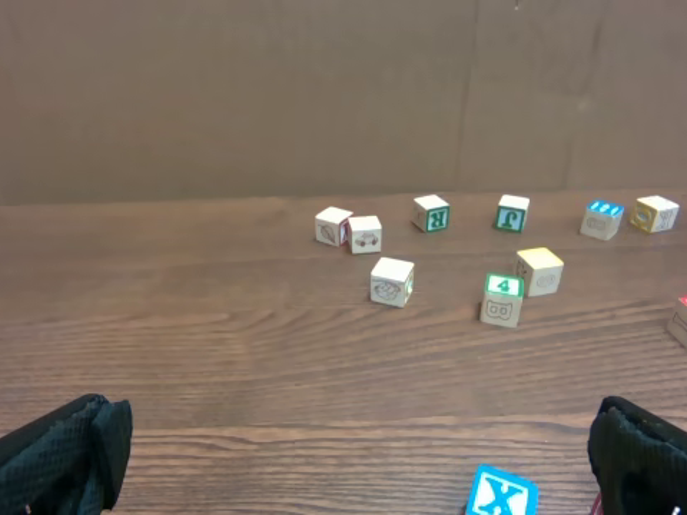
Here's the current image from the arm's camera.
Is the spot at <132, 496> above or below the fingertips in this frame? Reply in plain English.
In the frame, the spot at <132, 496> is below the fingertips.
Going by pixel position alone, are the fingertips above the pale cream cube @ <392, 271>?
No.
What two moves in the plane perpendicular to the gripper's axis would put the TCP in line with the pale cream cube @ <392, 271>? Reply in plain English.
The alignment correction needed for the pale cream cube @ <392, 271> in the gripper frame is 43 millimeters to the right and 111 millimeters down.
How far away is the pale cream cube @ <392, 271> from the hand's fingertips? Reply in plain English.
Straight-line range from the fingertips to the pale cream cube @ <392, 271>: 305 millimeters.
